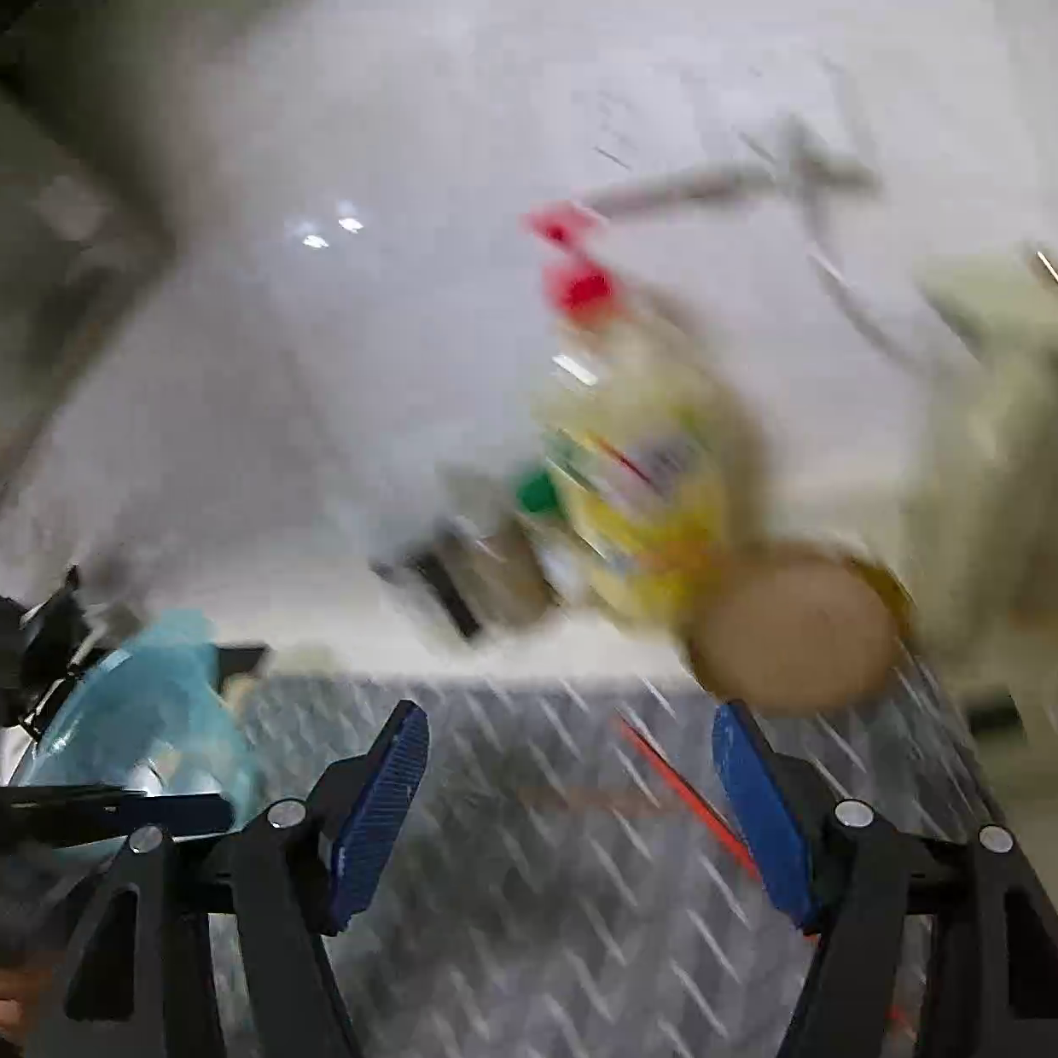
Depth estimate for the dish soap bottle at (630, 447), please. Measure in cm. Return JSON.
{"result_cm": 26.7}

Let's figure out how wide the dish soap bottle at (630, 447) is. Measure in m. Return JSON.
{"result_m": 0.096}

